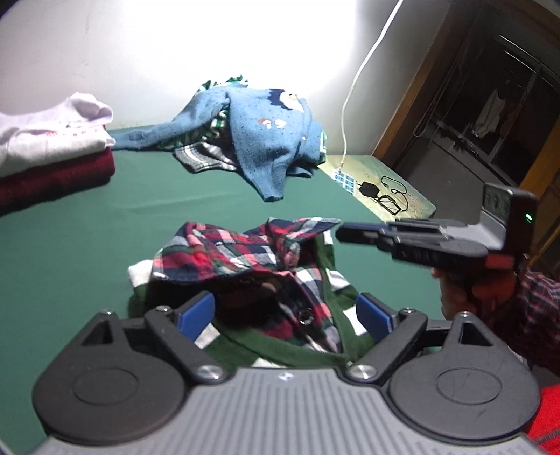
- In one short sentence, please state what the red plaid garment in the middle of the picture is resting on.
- The red plaid garment is resting on a dark green garment with white areas.
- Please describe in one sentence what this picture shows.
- The picture shows a green tabletop with several garments and folded fabrics on it, a black device with two rounded parts in the foreground, and a person's hand holding another black device at the right.
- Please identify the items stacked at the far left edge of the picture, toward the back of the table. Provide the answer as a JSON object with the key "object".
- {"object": "stack of folded fabric, white on top and dark red below"}
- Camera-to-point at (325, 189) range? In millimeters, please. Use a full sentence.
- Along the camera's viewing axis, the point at (325, 189) is 544 mm out.
